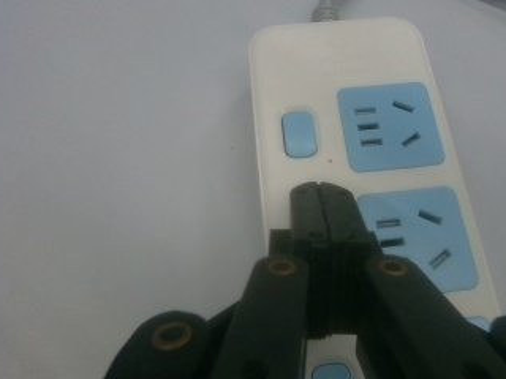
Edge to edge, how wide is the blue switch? 1.1 centimetres
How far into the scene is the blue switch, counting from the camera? 12.4 centimetres
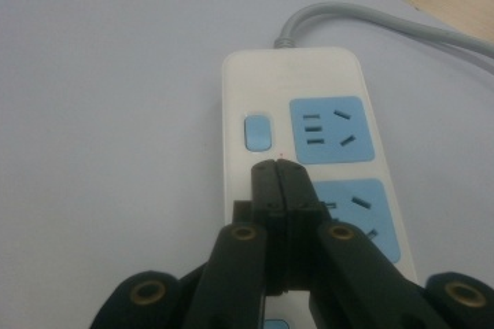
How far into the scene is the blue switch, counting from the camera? 13.5 centimetres
